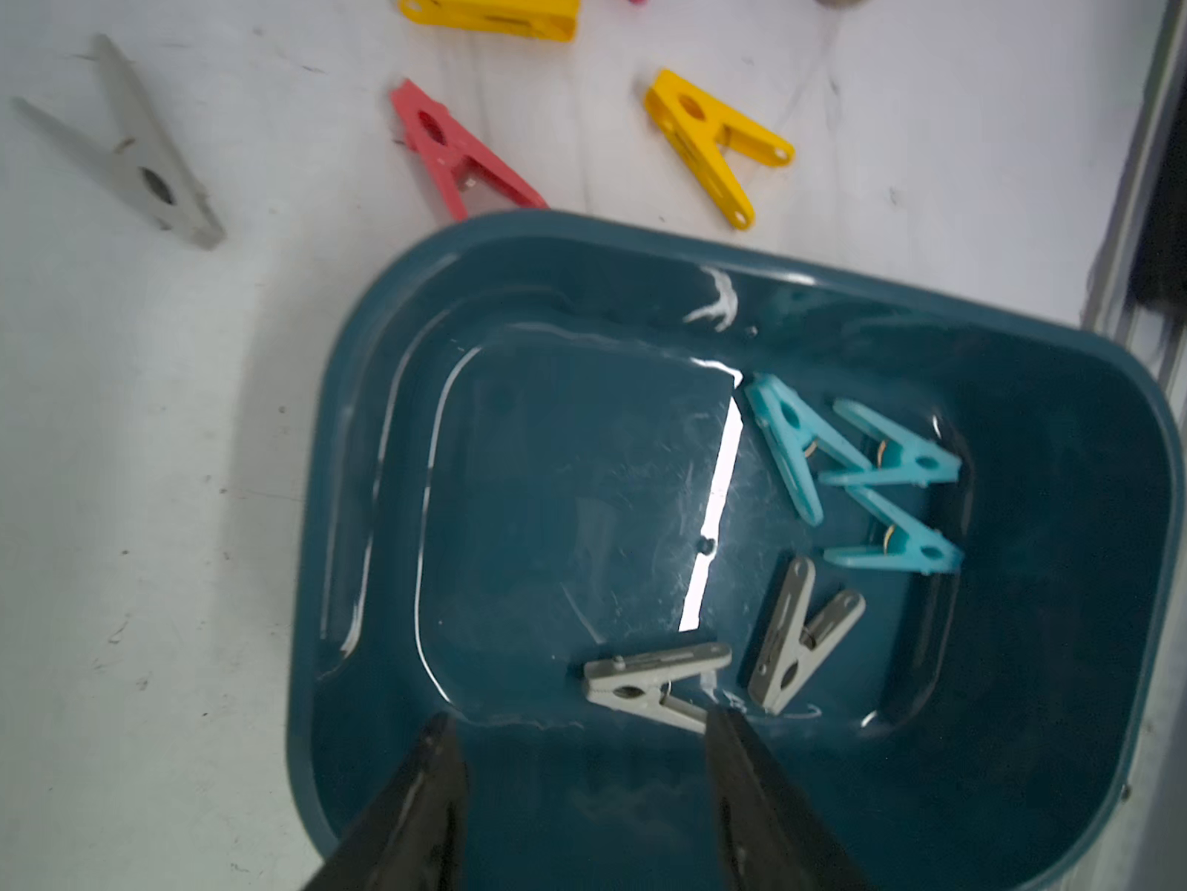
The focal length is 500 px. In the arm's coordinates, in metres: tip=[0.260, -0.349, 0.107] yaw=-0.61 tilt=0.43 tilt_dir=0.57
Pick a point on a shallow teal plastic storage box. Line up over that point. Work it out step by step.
Shallow teal plastic storage box: pixel (524, 536)
Where the gripper would land: (528, 580)
Error right in the picture ≈ -0.002 m
Error up in the picture ≈ 0.015 m
Picture right, in the arm's axes = (cos(yaw), sin(yaw)) = (cos(-0.61), sin(-0.61)) = (0.820, -0.573)
Picture up, in the arm's axes = (-sin(yaw), cos(yaw)) = (0.573, 0.820)
Move = error right × picture right + error up × picture up = -0.002 × (0.820, -0.573) + 0.015 × (0.573, 0.820) = (0.007, 0.013) m
Target = tip + move = (0.260, -0.349) + (0.007, 0.013) = (0.267, -0.336) m
Length of the move = √(0.007² + 0.013²) = 0.015 m
Already lined up (within 0.02 m)? 0.015 < 0.02, so yes
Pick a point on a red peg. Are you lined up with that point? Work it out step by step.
Red peg: pixel (455, 156)
Where the gripper would land: (528, 580)
Error right in the picture ≈ -0.022 m
Error up in the picture ≈ 0.129 m
Picture right, in the arm's axes = (cos(yaw), sin(yaw)) = (cos(-0.61), sin(-0.61)) = (0.820, -0.573)
Picture up, in the arm's axes = (-sin(yaw), cos(yaw)) = (0.573, 0.820)
Move = error right × picture right + error up × picture up = -0.022 × (0.820, -0.573) + 0.129 × (0.573, 0.820) = (0.056, 0.118) m
Target = tip + move = (0.260, -0.349) + (0.056, 0.118) = (0.316, -0.231) m
Length of the move = √(0.056² + 0.118²) = 0.131 m
Lined up (within 0.02 m)? 0.131 ≥ 0.02, so no
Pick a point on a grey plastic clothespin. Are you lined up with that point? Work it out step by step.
Grey plastic clothespin: pixel (143, 171)
Where the gripper would land: (528, 580)
Error right in the picture ≈ -0.113 m
Error up in the picture ≈ 0.123 m
Picture right, in the arm's axes = (cos(yaw), sin(yaw)) = (cos(-0.61), sin(-0.61)) = (0.820, -0.573)
Picture up, in the arm's axes = (-sin(yaw), cos(yaw)) = (0.573, 0.820)
Move = error right × picture right + error up × picture up = -0.113 × (0.820, -0.573) + 0.123 × (0.573, 0.820) = (-0.022, 0.166) m
Target = tip + move = (0.260, -0.349) + (-0.022, 0.166) = (0.238, -0.183) m
Length of the move = √((-0.022)² + 0.166²) = 0.167 m
Lined up (within 0.02 m)? 0.167 ≥ 0.02, so no
